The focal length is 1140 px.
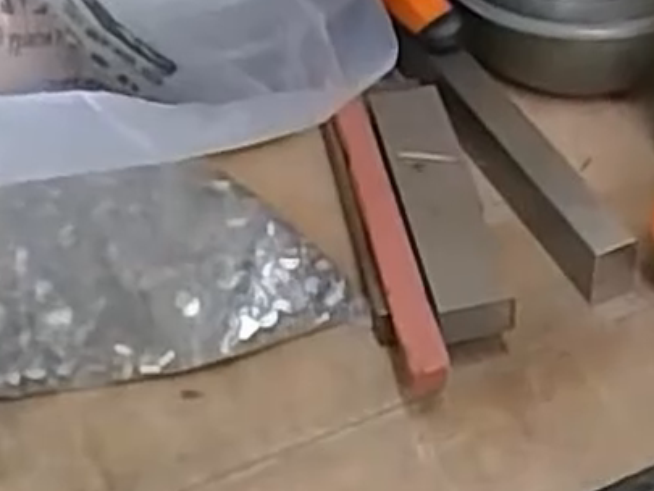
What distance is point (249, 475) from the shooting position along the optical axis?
0.342 m

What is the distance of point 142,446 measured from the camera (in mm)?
350

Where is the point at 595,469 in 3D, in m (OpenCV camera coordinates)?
(0.077, 0.064, 0.324)

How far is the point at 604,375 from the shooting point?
35.1 cm

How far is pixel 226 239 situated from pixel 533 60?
0.141 m

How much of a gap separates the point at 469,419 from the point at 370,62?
123 millimetres

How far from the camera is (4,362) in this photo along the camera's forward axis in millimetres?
368

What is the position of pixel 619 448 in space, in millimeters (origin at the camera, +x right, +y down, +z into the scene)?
(86, 59, 330)

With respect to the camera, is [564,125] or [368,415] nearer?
[368,415]

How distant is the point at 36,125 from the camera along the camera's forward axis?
1.307 feet

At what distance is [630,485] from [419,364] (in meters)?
0.071

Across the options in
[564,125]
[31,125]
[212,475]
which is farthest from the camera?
[564,125]

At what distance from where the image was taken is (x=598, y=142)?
0.431m

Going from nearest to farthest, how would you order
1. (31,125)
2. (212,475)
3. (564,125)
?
(212,475) < (31,125) < (564,125)

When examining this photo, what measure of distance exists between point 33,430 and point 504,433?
14.3cm

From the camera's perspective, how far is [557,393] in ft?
1.148

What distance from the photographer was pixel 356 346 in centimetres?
37.2

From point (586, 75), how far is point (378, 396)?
16.2 cm

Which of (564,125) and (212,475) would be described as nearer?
(212,475)

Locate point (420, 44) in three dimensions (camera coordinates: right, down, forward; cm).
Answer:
(3.7, -7.8, 43.9)

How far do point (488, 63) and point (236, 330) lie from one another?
0.498 feet

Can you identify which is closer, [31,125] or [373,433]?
[373,433]

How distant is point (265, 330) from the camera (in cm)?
36.7
